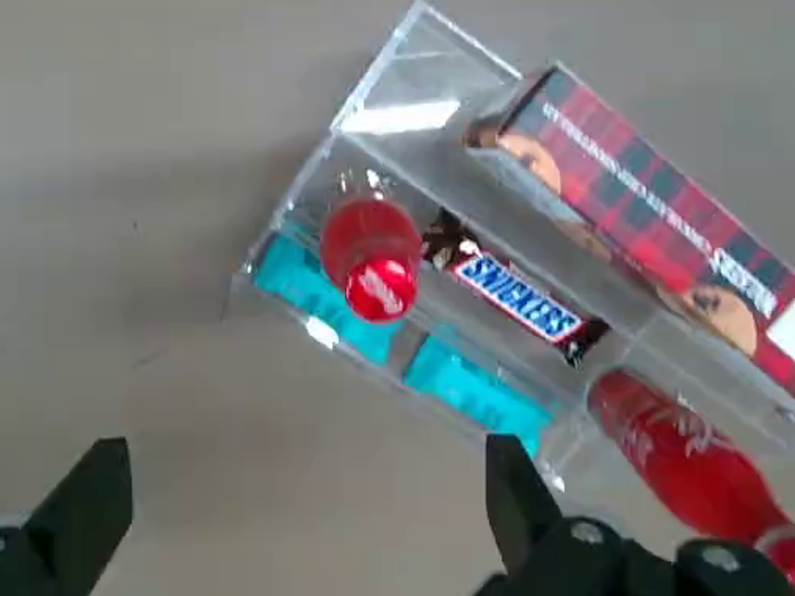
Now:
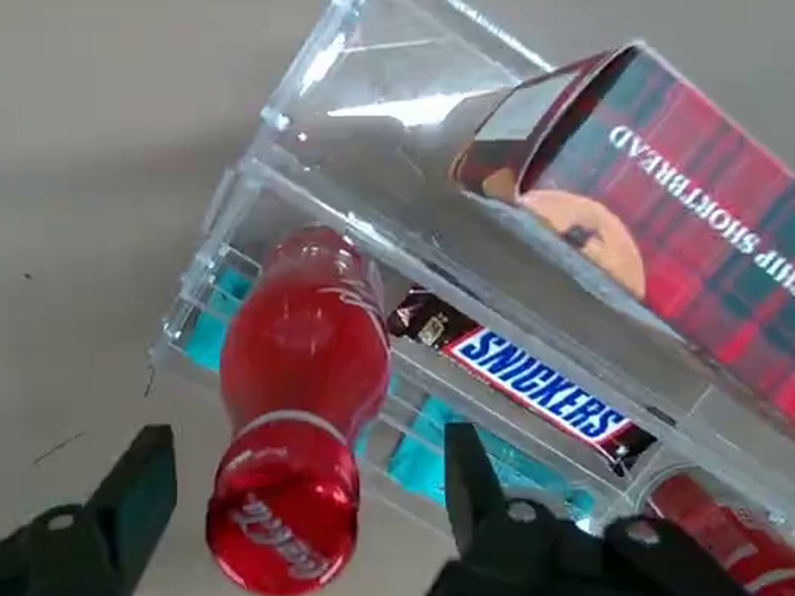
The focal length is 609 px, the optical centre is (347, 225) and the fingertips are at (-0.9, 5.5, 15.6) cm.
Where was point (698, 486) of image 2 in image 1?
[629, 378]
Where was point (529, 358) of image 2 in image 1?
[509, 277]
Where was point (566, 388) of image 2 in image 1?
[535, 299]
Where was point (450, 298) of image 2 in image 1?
[458, 222]
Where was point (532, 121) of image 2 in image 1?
[506, 102]
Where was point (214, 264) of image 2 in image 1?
[284, 215]
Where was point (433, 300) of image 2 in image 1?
[445, 233]
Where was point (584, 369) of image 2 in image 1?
[548, 284]
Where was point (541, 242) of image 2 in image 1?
[511, 173]
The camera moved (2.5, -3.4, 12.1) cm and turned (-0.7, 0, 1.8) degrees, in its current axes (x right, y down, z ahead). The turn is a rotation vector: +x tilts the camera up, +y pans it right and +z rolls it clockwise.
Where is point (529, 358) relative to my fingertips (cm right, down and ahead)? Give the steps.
Same point in image 1: (509, 277)
Lens distortion: small
Without the rotation = (509, 277) rotated by (0.7, 0, -1.8) degrees = (510, 264)
Disparity in y = 264 - 358 = -94 px
Pixels from centre = 264 - 225 = 39 px
Depth = (focal length * move down - pixels from centre * move ahead) / disparity = (609 * (-3.4) - 39 * 12.1) / (-94) = (-2070.6 - 471.9) / (-94) = -2542.5 / (-94) = 27.0 cm
Right of the camera = (x - centre x) * depth / focal length = (529 - 347) * 27.0 / 609 = 8.1 cm
Down from the camera = (y - centre y) * depth / focal length = (358 - 225) * 27.0 / 609 = 5.9 cm
From the fingertips = (right, down, depth) - fingertips = (8.1, 5.9, 27.0) - (-0.9, 5.5, 15.6) = (9.0, 0.4, 11.4) cm
If I closed now, would that point be between the fingertips? no
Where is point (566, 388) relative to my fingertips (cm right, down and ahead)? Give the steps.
Same point in image 1: (535, 299)
Lens distortion: small
Without the rotation = (535, 299) rotated by (0.7, 0, -1.8) degrees = (537, 286)
Disparity in y = 286 - 388 = -102 px
Pixels from centre = 286 - 225 = 61 px
Depth = (focal length * move down - pixels from centre * move ahead) / disparity = (609 * (-3.4) - 61 * 12.1) / (-102) = (-2070.6 - 738.1) / (-102) = -2808.7 / (-102) = 27.5 cm
Right of the camera = (x - centre x) * depth / focal length = (566 - 347) * 27.5 / 609 = 9.9 cm
Down from the camera = (y - centre y) * depth / focal length = (388 - 225) * 27.5 / 609 = 7.4 cm
From the fingertips = (right, down, depth) - fingertips = (9.9, 7.4, 27.5) - (-0.9, 5.5, 15.6) = (10.8, 1.9, 11.9) cm
If I closed now, would that point be between the fingertips? no
